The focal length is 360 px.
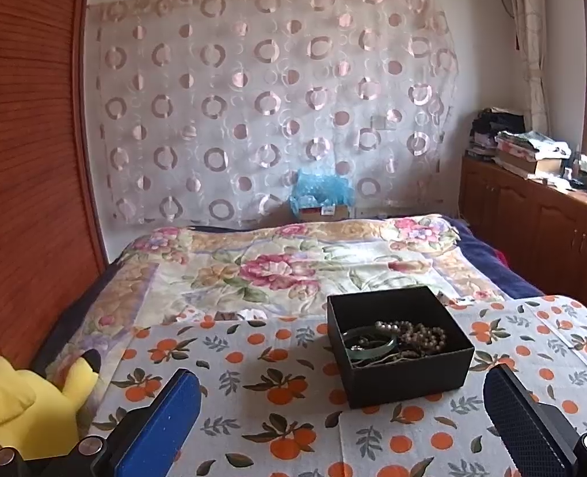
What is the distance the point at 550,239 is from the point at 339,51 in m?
1.58

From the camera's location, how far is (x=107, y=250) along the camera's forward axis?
2209 mm

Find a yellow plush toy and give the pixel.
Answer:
(19,426)

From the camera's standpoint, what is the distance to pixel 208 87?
193.6 cm

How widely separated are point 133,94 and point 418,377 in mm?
2193

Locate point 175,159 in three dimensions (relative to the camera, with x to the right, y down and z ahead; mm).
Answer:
(-732, -493, 2069)

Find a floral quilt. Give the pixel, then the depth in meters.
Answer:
(298, 271), 1.212 meters

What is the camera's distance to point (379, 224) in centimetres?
152.6

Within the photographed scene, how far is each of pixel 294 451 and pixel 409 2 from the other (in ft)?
7.81

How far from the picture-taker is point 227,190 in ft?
7.12

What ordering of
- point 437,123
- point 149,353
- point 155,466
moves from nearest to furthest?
point 155,466 < point 149,353 < point 437,123

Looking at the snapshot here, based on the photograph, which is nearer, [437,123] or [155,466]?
[155,466]

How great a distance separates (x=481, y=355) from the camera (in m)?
0.36

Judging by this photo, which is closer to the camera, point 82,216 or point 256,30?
point 82,216

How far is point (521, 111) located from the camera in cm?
190.3

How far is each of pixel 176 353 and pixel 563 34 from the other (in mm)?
2461

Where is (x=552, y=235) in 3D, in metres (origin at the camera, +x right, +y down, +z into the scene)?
(1.239, -0.041, 1.378)

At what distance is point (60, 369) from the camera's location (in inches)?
25.53

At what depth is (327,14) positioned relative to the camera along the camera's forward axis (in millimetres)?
1827
